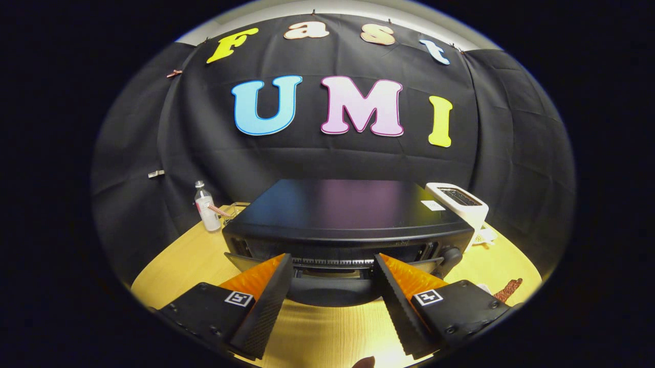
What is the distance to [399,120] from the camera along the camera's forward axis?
629 millimetres

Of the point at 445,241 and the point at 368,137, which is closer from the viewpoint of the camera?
the point at 445,241

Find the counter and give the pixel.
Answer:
(327,332)

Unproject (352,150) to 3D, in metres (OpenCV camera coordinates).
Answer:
(0.084, -0.193, 0.668)

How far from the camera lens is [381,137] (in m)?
0.651

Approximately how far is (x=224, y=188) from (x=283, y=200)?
0.629 m

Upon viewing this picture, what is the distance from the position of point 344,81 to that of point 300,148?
39.0 cm

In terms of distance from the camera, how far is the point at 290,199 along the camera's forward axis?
253 millimetres

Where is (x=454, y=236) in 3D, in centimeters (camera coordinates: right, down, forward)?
(14.5, 6.3, 15.4)

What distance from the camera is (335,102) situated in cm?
59.7

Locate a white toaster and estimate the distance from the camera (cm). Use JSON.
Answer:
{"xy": [460, 202], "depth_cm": 32.1}

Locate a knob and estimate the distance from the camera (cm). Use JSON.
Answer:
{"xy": [452, 254], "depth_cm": 15.3}

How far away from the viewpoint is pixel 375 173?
0.702 meters

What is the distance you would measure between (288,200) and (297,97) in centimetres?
57.0

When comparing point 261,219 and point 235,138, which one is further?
point 235,138

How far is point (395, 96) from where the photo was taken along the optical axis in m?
0.588

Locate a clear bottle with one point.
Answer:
[205,207]

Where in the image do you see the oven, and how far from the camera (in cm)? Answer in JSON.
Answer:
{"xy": [348, 220], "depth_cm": 19.4}

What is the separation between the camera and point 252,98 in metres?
0.560

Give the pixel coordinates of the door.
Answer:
(330, 286)

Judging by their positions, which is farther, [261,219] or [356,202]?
[356,202]

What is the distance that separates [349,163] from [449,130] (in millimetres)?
569

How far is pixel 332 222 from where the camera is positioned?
0.189 m
